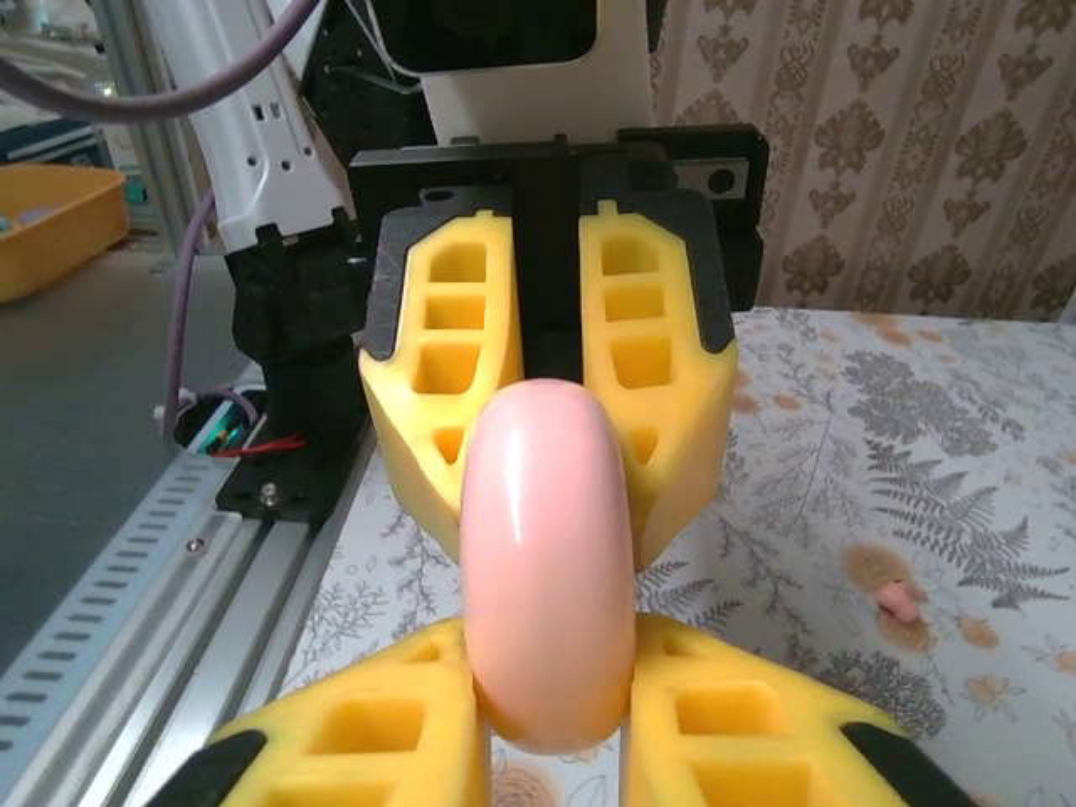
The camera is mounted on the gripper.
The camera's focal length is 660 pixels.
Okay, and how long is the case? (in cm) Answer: Approximately 5 centimeters
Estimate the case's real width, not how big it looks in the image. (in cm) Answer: Approximately 2 centimeters
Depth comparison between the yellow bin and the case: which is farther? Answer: The yellow bin
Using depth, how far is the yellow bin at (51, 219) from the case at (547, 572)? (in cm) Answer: Approximately 78 centimeters
